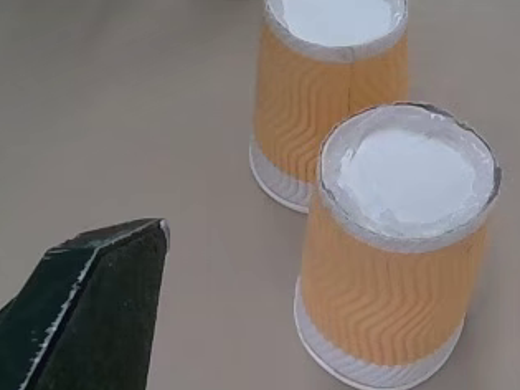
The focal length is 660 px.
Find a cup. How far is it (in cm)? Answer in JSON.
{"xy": [334, 50], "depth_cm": 22.7}
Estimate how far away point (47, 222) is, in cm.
27.3
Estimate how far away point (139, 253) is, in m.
0.09
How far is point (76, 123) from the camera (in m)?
0.31
